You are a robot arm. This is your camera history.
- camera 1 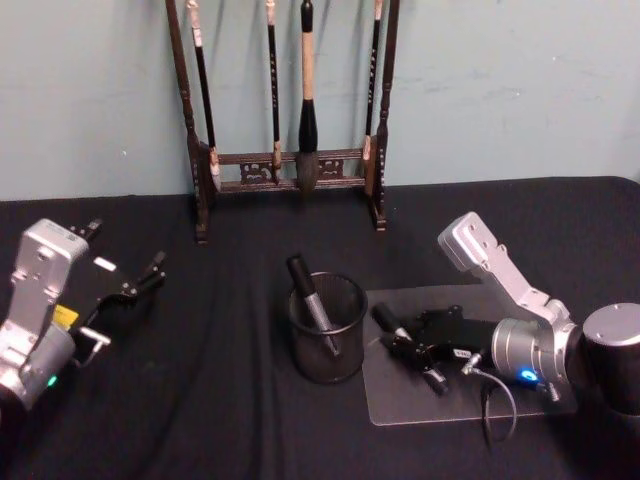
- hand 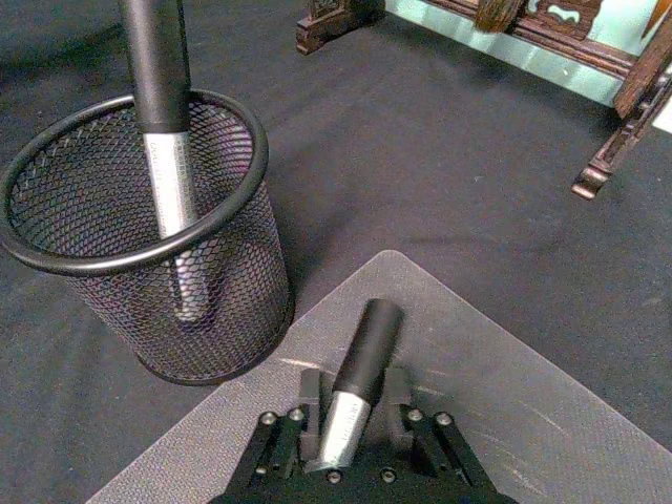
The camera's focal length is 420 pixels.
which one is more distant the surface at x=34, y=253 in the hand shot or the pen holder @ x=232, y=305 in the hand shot the pen holder @ x=232, y=305 in the hand shot
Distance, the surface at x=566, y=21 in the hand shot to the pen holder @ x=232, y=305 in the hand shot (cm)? 25.2cm
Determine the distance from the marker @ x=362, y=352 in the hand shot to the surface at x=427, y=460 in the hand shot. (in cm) 4.7cm
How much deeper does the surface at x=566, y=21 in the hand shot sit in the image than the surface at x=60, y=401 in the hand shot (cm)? 6.1cm
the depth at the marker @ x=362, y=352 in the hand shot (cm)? 15.9cm
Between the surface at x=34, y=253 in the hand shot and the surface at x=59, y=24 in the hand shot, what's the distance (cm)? 39.8cm
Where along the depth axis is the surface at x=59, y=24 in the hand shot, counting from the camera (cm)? 39.0cm
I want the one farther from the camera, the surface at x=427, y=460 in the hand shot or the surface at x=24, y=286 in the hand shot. the surface at x=24, y=286 in the hand shot
